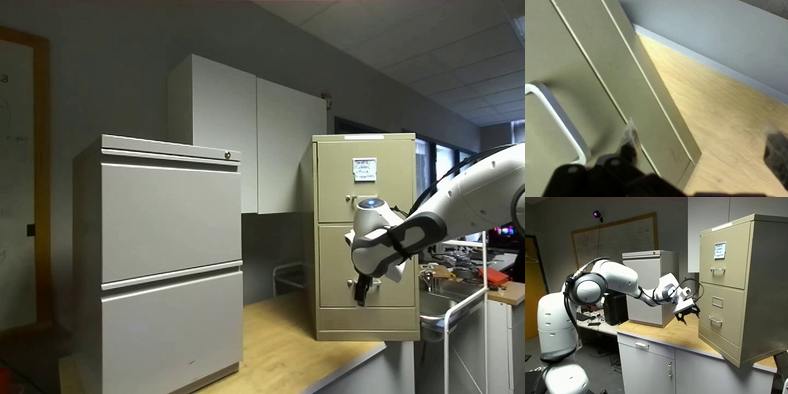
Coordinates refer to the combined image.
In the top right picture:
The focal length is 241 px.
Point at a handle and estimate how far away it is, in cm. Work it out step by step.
Position in the image: (560, 119)
Opposite edges: (527, 83), (587, 160)
Apparent size = √((587 - 527)² + (160 - 83)²) = 98 px
Real size ≈ 9.1 cm
Distance = focal length × real size / apparent size = 241 × 9.1 / 98 = 22.4 cm
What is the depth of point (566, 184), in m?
0.10
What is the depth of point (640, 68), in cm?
38.5
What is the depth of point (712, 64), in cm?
38.2
